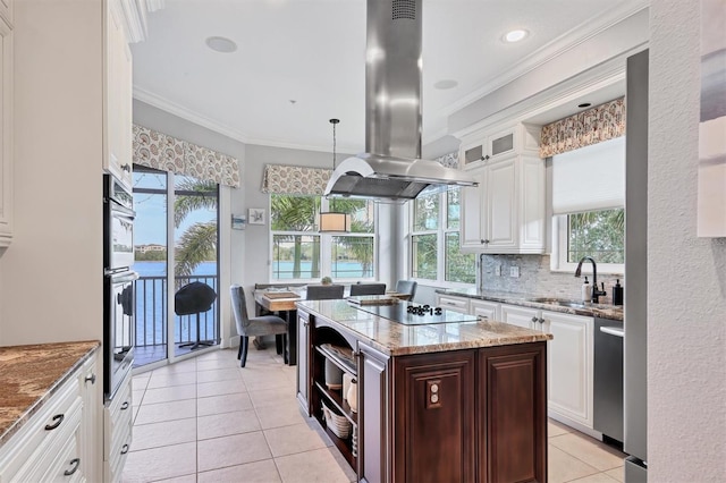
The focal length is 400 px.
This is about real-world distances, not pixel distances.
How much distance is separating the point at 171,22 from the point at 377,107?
1664mm

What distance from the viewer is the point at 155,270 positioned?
474 centimetres

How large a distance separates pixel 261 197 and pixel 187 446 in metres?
3.80

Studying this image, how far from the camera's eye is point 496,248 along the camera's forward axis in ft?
12.9

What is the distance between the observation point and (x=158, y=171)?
4.67 meters

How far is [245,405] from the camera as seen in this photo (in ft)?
11.5

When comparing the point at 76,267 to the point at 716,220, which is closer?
the point at 716,220

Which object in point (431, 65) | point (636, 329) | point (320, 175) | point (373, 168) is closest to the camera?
point (636, 329)

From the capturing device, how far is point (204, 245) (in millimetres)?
5277

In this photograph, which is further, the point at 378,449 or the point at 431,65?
the point at 431,65

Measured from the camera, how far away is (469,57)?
11.2 ft

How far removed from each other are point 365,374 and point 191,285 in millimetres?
3682

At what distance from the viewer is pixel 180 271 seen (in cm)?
500

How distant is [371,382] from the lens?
199cm

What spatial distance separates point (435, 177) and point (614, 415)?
6.34ft

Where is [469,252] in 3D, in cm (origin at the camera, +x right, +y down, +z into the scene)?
(114, 12, 434)

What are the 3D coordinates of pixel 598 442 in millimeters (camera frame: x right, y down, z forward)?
(1614, 1380, 2770)

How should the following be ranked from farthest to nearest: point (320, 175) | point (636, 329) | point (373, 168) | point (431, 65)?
1. point (320, 175)
2. point (431, 65)
3. point (373, 168)
4. point (636, 329)

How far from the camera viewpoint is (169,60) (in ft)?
11.6

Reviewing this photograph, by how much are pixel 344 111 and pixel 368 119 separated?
216 cm

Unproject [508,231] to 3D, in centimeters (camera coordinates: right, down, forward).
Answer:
(136, -9, 378)

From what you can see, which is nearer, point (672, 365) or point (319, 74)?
point (672, 365)

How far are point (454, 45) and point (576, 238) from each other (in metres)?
1.97
